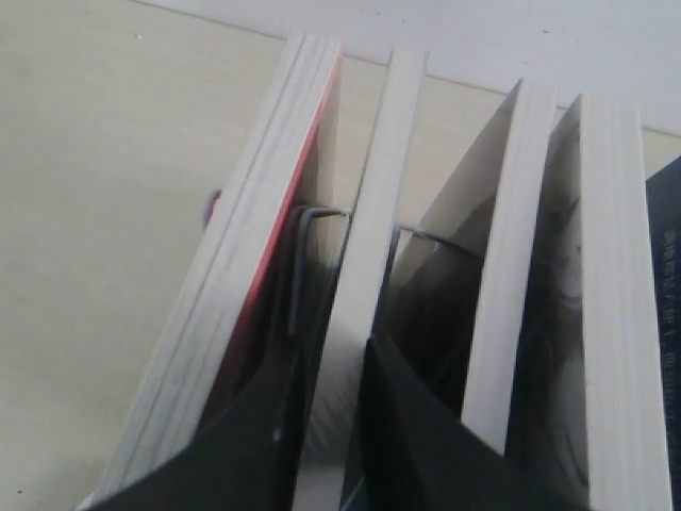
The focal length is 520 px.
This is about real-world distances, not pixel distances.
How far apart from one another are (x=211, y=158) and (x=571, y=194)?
29.5cm

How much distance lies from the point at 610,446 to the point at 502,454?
22mm

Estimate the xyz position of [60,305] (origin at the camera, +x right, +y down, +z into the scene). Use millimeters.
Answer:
(-181, 47, 343)

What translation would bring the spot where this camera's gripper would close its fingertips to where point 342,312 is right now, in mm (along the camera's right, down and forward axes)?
(1, -13, 8)

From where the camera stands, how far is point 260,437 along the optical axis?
0.249ft

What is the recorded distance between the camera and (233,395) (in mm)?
142

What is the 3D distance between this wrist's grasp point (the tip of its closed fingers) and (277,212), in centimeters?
4.6

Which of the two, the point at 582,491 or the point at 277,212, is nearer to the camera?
the point at 582,491

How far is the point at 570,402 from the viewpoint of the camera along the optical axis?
123mm

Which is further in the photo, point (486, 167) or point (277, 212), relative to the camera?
point (486, 167)

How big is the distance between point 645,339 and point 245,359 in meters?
0.10

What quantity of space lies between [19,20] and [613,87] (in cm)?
48.0

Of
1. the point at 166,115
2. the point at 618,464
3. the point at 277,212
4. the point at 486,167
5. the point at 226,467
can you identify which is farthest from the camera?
the point at 166,115

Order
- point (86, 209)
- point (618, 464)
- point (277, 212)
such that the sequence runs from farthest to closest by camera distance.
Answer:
point (86, 209) > point (277, 212) > point (618, 464)

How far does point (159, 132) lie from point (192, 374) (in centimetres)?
31.7

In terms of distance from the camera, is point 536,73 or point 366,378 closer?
point 366,378

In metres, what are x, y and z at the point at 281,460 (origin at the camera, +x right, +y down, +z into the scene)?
(-0.008, 0.033, 0.077)

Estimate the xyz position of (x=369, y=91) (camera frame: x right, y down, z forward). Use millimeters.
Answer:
(25, -115, 424)

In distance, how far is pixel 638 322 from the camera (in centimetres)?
12.6

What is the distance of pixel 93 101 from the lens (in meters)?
0.41

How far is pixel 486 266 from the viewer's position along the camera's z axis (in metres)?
0.14

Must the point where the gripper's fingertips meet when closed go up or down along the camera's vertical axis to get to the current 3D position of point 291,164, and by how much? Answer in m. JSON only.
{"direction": "up", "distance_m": 0.051}

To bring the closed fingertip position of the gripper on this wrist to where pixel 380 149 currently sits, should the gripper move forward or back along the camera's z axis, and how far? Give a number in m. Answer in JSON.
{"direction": "forward", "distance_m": 0.030}

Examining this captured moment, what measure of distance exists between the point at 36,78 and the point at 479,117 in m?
0.35

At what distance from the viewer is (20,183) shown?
38.0 cm

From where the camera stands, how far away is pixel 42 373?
32.5 centimetres

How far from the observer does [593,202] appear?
0.14 metres
